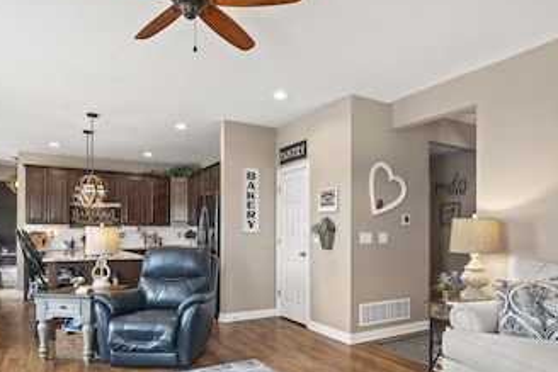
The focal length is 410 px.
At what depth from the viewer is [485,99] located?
3.64 meters

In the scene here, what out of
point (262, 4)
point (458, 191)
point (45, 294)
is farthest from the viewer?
point (458, 191)

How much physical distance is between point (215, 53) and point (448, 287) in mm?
2744

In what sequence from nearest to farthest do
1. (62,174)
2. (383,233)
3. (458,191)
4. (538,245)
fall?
(538,245), (383,233), (458,191), (62,174)

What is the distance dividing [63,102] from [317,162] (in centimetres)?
298

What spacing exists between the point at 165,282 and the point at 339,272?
1.84 meters

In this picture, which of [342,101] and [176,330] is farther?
[342,101]

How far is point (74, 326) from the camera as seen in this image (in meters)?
3.87

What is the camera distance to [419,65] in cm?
371

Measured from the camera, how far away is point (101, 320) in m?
3.56

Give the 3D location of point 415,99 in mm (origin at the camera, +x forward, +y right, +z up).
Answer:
(4377, 1471, 884)

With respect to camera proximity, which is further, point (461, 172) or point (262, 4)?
point (461, 172)

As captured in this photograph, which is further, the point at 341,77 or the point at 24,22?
the point at 341,77

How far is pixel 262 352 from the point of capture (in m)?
3.85

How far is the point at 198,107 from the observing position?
5080 mm

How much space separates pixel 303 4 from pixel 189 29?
897 mm

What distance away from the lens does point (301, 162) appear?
5246mm

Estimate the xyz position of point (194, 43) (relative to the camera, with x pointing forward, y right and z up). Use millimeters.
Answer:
(3381, -634, 1080)

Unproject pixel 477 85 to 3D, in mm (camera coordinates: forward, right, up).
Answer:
(3724, 1810, 880)

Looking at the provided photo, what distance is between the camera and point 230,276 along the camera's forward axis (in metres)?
5.36

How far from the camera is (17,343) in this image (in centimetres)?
427

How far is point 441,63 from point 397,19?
37.1 inches

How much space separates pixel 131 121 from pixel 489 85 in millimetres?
4368
